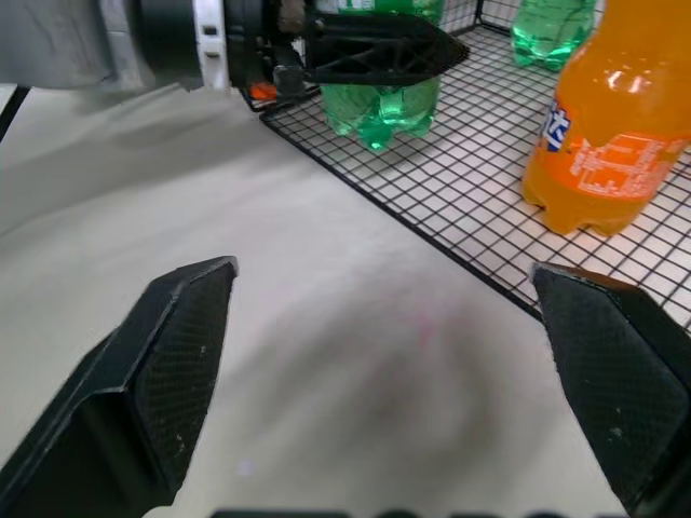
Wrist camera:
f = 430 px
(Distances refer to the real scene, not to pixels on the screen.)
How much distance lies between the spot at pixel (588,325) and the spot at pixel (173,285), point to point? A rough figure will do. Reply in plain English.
I'd say 78 millimetres.
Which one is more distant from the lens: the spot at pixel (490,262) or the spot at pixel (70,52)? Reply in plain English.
the spot at pixel (490,262)
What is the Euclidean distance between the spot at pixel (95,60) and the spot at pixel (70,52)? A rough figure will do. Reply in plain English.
roughly 10 millimetres
